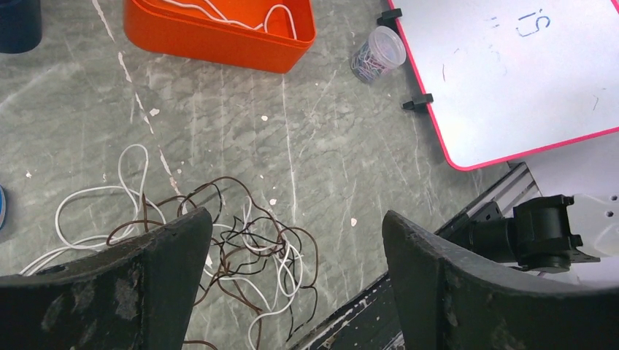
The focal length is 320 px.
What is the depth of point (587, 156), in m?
0.579
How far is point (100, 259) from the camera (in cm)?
8.5
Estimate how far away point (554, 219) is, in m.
0.369
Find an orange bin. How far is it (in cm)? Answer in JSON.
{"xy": [171, 29], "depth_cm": 28.0}
